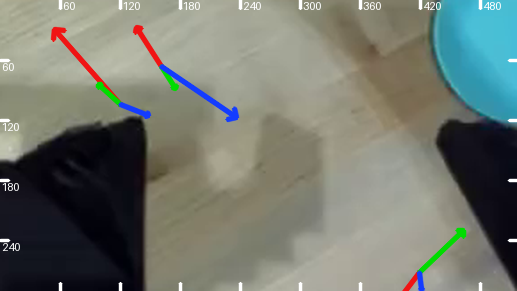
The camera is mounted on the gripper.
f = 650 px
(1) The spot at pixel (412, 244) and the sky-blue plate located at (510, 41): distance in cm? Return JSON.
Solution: {"answer_cm": 15.4}
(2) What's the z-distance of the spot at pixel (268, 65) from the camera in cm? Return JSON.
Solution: {"answer_cm": 43.3}
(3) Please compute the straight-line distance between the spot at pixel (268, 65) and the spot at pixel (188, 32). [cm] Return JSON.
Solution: {"answer_cm": 5.7}
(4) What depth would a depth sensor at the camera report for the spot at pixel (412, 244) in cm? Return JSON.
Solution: {"answer_cm": 45.6}
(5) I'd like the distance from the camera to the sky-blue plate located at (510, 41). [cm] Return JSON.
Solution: {"answer_cm": 47.5}
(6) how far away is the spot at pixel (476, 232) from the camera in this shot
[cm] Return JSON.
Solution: {"answer_cm": 46.9}
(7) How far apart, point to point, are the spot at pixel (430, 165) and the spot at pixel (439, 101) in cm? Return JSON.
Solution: {"answer_cm": 4.4}
